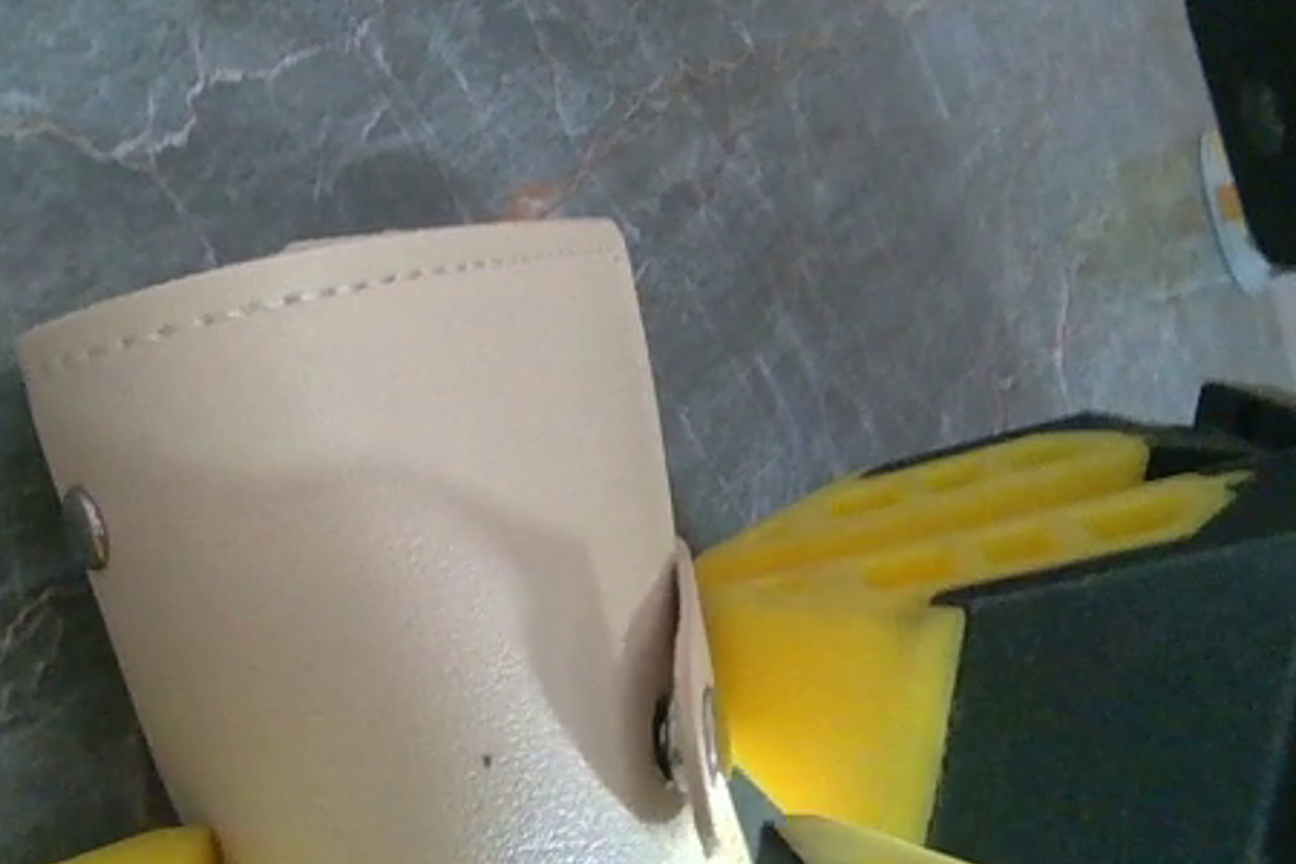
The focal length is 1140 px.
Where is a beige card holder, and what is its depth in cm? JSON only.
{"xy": [367, 459], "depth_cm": 8.5}
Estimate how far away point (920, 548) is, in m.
0.131
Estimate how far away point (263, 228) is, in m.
0.122
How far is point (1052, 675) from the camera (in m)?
0.112
